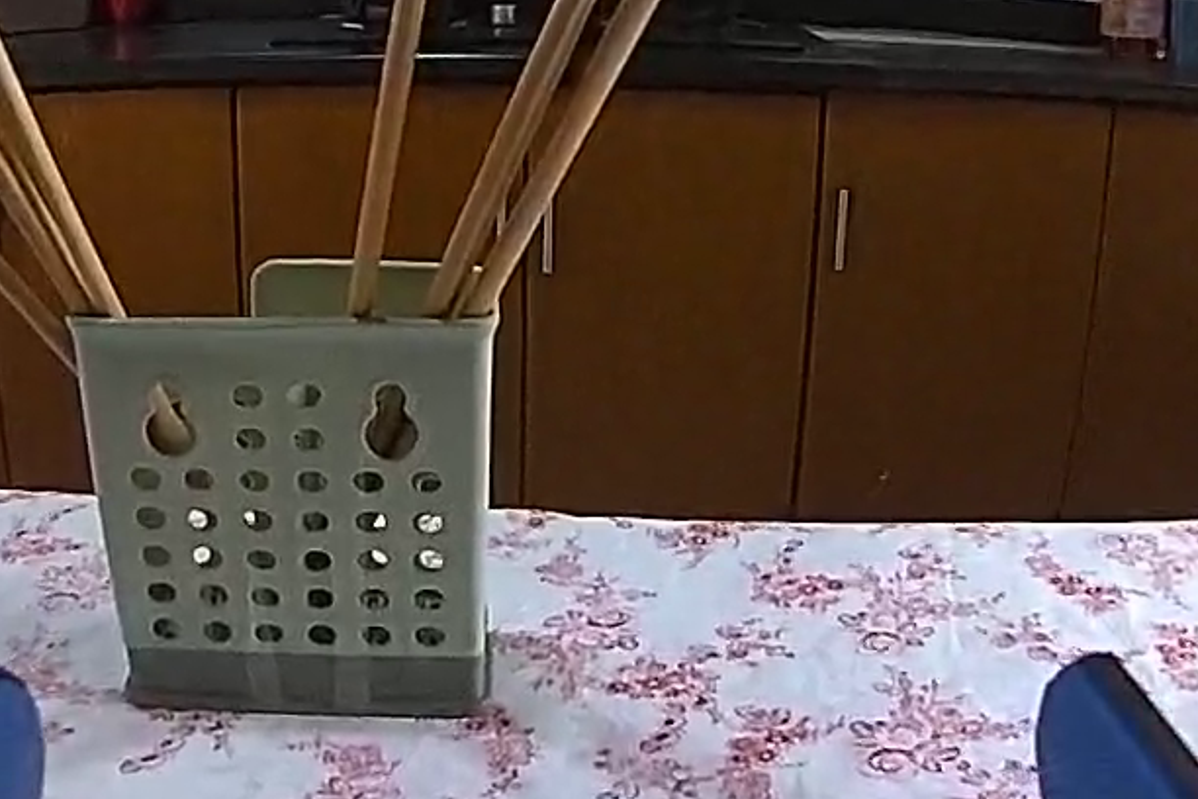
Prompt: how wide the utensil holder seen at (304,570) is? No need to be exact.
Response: 5in.

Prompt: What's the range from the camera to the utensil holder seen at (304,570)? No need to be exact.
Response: 15in.

